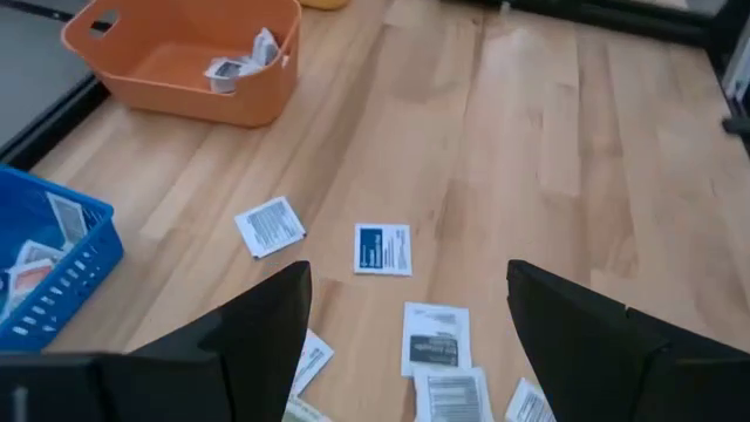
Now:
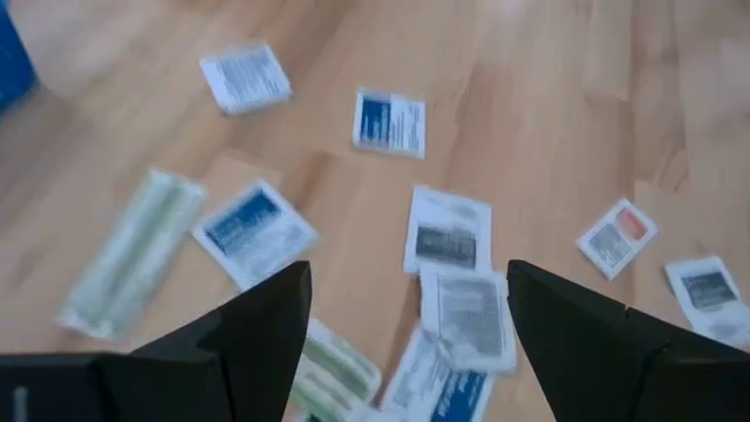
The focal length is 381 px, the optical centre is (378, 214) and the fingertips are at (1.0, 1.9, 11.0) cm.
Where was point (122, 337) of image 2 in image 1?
out of view
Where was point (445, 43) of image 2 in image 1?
[423, 169]
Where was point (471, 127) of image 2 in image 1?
[449, 241]
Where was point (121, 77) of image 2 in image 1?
[178, 241]
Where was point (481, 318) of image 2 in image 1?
[465, 410]
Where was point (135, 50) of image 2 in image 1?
[187, 216]
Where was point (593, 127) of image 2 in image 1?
[551, 226]
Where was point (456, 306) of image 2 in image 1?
[444, 401]
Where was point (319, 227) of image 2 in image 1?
[333, 346]
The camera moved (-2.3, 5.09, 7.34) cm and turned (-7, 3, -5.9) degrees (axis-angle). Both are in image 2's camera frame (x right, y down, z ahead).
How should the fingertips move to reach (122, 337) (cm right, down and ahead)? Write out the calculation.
In image 1: out of view, so can't triangulate
Depth by eye ≈ 17.7 cm
Right of the camera = (x − centre x) × depth / focal length = (122 − 378) × 17.7 / 381 = -11.9 cm
Down from the camera = (y − centre y) × depth / focal length = (337 − 214) × 17.7 / 381 = 5.7 cm
From the fingertips = (right, down, depth) − fingertips = (-11.9, 5.7, 17.7) − (1.0, 1.9, 11.0) = (-12.9, 3.8, 6.7) cm
Would the fingertips close on that exact spot? no
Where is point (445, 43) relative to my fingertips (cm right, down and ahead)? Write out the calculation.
In image 1: (423, 169)
Lens distortion: small
Corrected for the turn = (423, 169) rotated by (7, -3, 5.9) degrees = (411, 125)
Parallax in y = 125 − 43 = 82 px
Pixels from centre = 125 − 214 = -89 px
Depth = (focal length × move down − pixels from centre × move ahead) / parallax = (381 × 5.09 − (-89) × 7.34) / 82 = (1939.29 − (-653.26)) / 82 = 2592.55 / 82 = 31.6 cm
Right of the camera ≈ 5.7 cm
Down from the camera ≈ -14.3 cm
From the fingertips = (right, down, depth) − fingertips = (5.7, -14.3, 31.6) − (1.0, 1.9, 11.0) = (4.7, -16.2, 20.6) cm
Would the fingertips close on that exact spot? no
